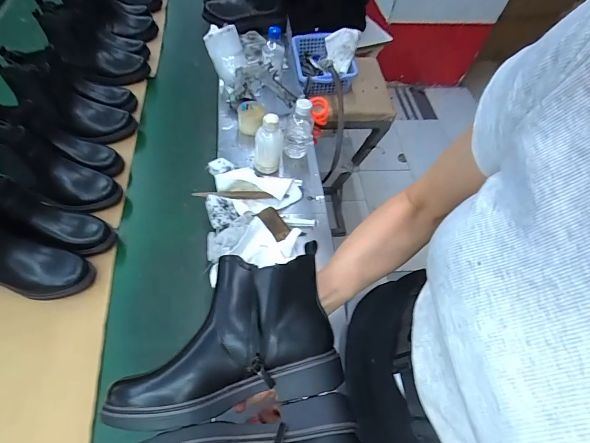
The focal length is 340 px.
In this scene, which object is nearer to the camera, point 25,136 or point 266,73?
point 25,136

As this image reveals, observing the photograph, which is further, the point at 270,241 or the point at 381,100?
the point at 381,100

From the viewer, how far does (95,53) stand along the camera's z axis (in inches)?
36.24

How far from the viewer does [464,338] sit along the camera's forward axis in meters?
0.238

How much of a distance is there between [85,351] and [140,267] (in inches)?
7.08

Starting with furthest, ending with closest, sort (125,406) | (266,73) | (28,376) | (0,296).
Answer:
1. (266,73)
2. (0,296)
3. (28,376)
4. (125,406)

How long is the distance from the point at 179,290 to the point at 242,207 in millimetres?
215

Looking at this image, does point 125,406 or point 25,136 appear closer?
point 125,406

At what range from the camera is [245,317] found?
0.351 m

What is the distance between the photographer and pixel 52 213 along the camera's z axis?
0.609m

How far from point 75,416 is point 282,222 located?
1.542ft

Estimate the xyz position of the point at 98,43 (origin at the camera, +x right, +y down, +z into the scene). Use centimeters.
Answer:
(-54.8, -48.9, 93.1)

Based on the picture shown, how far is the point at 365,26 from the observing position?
1.519 meters

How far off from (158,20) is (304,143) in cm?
83.1

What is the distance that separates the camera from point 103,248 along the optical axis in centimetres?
62.5

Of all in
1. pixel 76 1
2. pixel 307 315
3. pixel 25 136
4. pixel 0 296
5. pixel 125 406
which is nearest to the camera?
pixel 125 406

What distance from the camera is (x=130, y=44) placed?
100.8cm

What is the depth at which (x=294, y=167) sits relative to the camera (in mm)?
813

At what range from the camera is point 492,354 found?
21.8 cm

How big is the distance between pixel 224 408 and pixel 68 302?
42.1cm

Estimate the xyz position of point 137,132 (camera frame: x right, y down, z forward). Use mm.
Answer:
(-403, -223, 846)

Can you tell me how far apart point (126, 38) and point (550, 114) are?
1.148 meters

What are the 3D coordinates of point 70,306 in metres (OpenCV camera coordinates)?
(-0.401, 0.153, 0.563)
